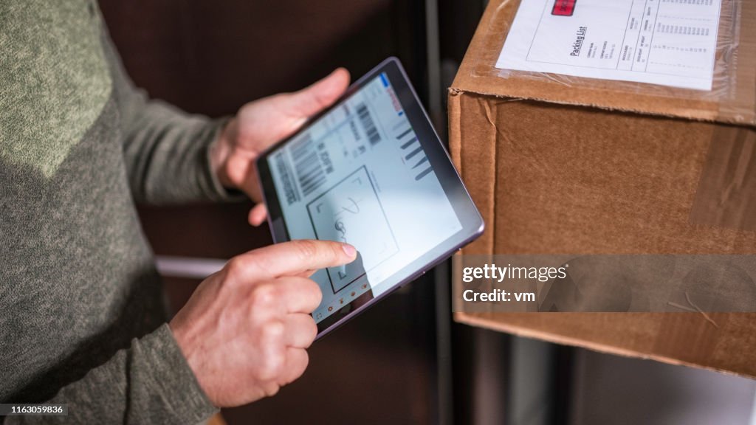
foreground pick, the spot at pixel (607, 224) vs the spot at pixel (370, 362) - the spot at pixel (607, 224)
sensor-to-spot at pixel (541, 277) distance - 64 centimeters
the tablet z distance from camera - 65 centimeters
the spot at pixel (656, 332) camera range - 63 centimeters
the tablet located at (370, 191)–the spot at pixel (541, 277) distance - 15 centimeters
